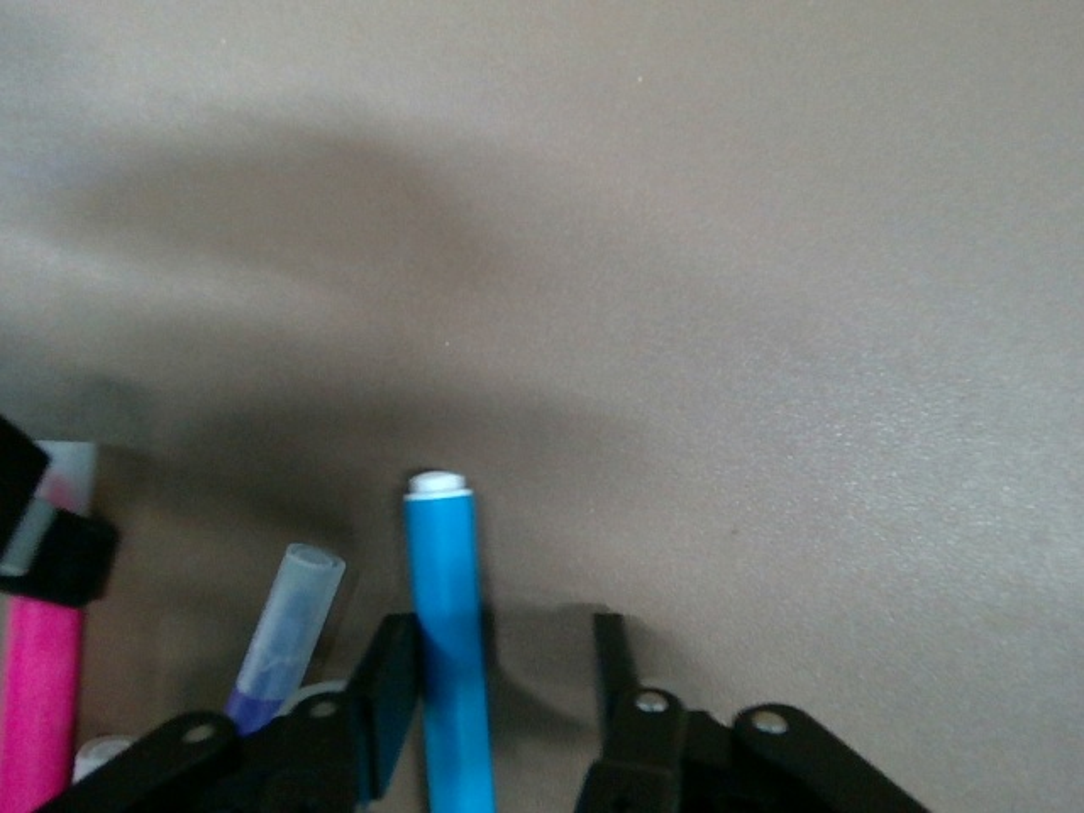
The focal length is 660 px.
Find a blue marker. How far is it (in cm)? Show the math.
Position in the image: (449, 663)
Endpoints: (424, 644), (483, 640)
Apparent span = sqrt((483 - 424)^2 + (644 - 640)^2) = 59 px
Real span ≈ 1.4 cm
Distance from the camera = focal length * real span / apparent span = 660 * 1.4 / 59 = 15.7 cm
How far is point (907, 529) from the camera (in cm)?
15.1
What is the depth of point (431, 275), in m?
0.170
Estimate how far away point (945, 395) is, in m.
0.152
